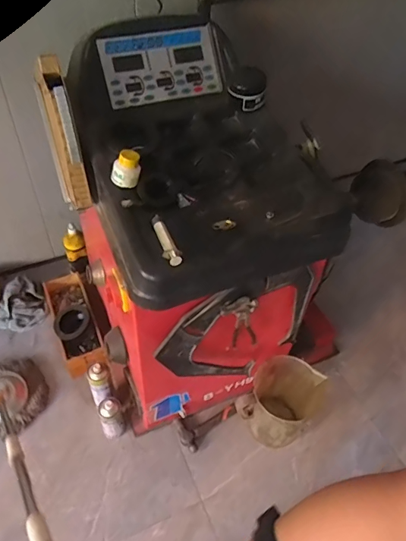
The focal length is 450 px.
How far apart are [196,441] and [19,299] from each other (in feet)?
2.452

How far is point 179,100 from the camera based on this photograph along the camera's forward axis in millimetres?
1030

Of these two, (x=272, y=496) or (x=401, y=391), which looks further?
(x=401, y=391)

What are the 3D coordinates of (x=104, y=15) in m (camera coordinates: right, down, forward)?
(-0.262, -0.676, 1.178)

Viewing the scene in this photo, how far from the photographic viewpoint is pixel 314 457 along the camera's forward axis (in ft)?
4.511

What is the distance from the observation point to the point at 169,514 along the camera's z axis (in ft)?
3.868

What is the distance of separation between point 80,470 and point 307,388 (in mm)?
679

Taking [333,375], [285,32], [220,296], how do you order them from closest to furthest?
[220,296] < [333,375] < [285,32]

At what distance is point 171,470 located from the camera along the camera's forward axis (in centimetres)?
123.9

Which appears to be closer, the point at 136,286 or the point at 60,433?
the point at 136,286

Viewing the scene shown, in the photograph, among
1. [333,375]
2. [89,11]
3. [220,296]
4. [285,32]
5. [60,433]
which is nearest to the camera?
[220,296]

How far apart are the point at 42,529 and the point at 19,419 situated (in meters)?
0.704

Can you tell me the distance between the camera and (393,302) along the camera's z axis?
1695 millimetres

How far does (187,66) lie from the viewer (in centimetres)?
103.4

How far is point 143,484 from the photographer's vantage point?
123.0 cm

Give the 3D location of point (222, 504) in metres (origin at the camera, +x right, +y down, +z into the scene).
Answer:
(0.053, 0.625, 1.195)

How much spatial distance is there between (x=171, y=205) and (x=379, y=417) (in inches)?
39.03

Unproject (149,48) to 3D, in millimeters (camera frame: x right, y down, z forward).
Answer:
(-119, -498, 999)

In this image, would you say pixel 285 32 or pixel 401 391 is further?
pixel 285 32

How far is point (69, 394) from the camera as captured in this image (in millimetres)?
1367

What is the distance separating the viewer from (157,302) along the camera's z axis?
0.802 meters

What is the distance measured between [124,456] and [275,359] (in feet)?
1.675

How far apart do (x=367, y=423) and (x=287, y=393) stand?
27.9cm
